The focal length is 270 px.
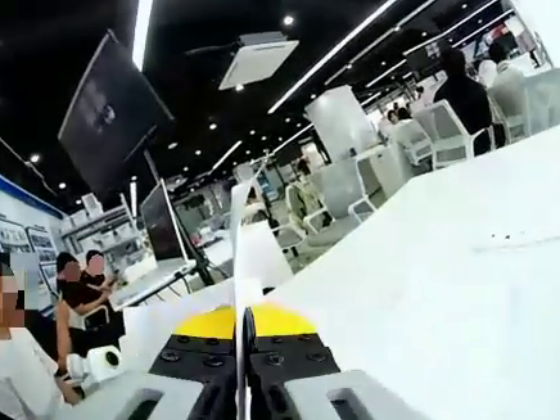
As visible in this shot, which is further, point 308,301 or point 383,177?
point 383,177

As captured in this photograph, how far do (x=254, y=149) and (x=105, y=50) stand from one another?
4689 millimetres

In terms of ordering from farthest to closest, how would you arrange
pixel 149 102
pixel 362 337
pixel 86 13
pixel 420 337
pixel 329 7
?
pixel 329 7
pixel 86 13
pixel 149 102
pixel 362 337
pixel 420 337

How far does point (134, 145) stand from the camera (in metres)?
0.708

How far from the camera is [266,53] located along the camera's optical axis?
9.640ft

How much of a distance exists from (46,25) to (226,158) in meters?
4.020

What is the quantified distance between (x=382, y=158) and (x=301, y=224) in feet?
5.179

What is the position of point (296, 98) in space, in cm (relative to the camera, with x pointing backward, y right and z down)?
(-537.6, 38.5, -234.6)

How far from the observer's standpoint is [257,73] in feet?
11.203

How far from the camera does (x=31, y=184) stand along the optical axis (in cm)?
291.0

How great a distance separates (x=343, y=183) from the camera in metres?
2.524

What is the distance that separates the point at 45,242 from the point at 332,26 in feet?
18.076

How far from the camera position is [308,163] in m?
5.143

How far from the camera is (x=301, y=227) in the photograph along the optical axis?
2594 mm

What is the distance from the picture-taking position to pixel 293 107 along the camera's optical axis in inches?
209.95

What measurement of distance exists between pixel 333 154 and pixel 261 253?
4395 millimetres

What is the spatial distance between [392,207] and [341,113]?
5.552m

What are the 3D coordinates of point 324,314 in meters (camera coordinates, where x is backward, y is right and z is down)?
(-0.454, 0.082, 0.185)

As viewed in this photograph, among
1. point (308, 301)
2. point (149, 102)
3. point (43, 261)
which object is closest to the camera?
point (308, 301)

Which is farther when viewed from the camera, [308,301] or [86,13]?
[86,13]

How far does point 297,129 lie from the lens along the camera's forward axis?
535.7 cm

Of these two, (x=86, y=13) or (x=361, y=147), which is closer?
(x=86, y=13)

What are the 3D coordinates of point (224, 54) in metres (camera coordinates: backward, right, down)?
(-3.031, -0.679, -2.011)
